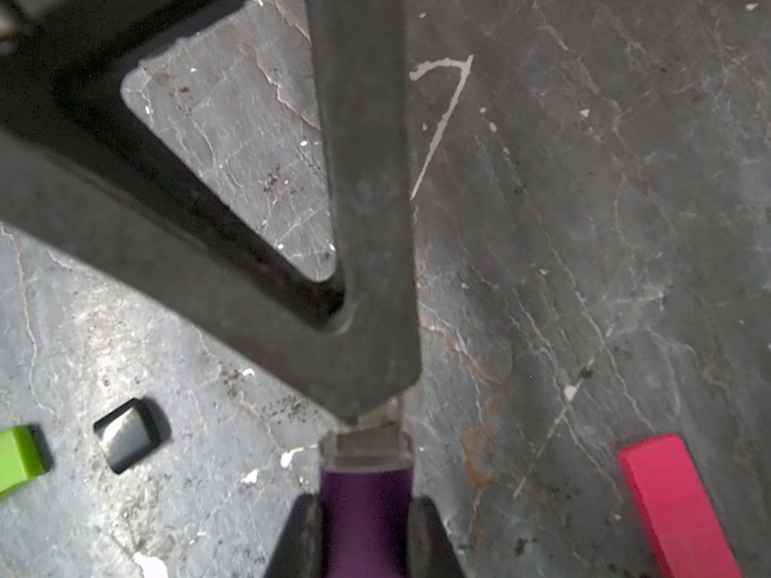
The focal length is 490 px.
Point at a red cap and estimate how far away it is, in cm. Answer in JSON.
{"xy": [695, 560], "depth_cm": 14.1}
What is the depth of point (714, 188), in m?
0.173
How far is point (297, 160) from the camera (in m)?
0.178
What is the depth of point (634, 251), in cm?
16.9
